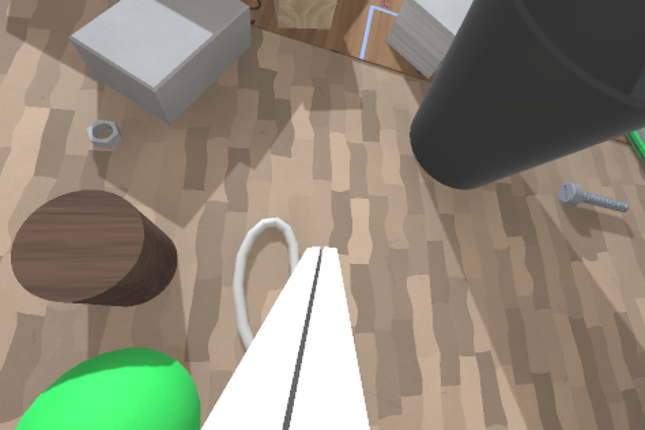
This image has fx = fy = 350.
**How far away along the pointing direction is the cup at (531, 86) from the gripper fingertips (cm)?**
0.7 centimeters

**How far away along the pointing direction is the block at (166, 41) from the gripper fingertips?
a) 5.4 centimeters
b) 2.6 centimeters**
a

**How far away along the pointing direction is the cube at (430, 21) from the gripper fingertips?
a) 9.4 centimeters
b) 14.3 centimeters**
a

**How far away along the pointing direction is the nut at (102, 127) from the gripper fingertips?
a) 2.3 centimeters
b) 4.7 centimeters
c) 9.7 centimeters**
b

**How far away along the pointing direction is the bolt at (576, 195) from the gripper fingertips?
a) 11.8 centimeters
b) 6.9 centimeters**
b

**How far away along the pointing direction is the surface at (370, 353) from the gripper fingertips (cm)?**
0.8 centimeters

